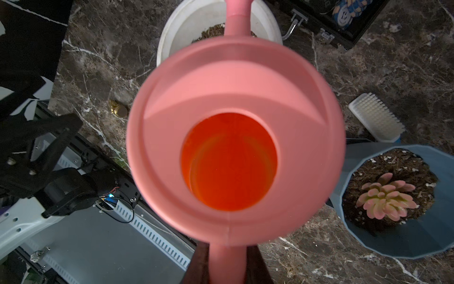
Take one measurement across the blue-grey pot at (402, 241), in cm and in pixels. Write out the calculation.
Actual span ~ 14.1 cm
Edges: (391, 143), (391, 256)
Span in pixels = 256 - 143 = 113 px
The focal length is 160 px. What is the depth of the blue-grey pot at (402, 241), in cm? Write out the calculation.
Distance = focal length * actual span / span in pixels = 160 * 14.1 / 113 = 20.0 cm
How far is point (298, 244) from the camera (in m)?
0.361
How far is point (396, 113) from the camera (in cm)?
28.4
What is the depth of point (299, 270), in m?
0.370
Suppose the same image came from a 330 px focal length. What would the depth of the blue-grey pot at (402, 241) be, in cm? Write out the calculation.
Distance = focal length * actual span / span in pixels = 330 * 14.1 / 113 = 41.2 cm
